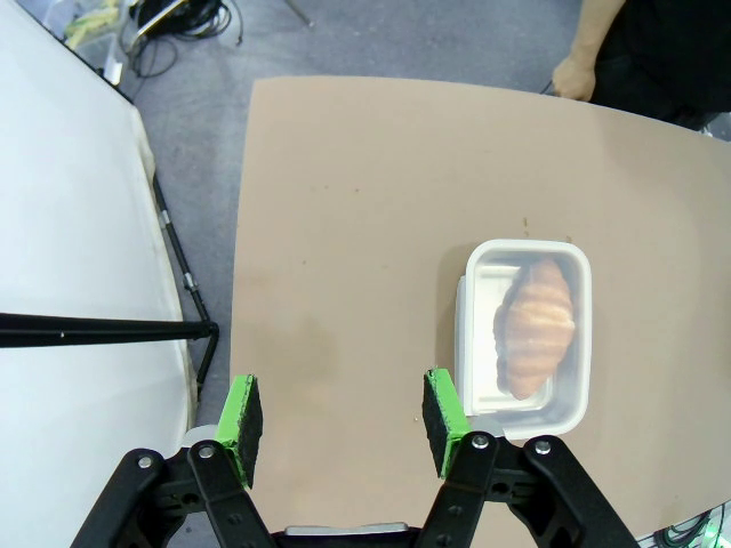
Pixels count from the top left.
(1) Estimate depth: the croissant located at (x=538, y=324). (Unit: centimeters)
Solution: about 42.4 cm
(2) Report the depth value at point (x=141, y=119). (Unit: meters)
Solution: about 1.464 m
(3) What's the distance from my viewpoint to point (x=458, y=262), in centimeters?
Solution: about 43.1 cm
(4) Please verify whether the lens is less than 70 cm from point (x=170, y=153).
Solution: no
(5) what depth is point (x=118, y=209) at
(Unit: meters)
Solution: about 1.121 m
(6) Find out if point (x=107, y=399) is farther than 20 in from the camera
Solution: yes
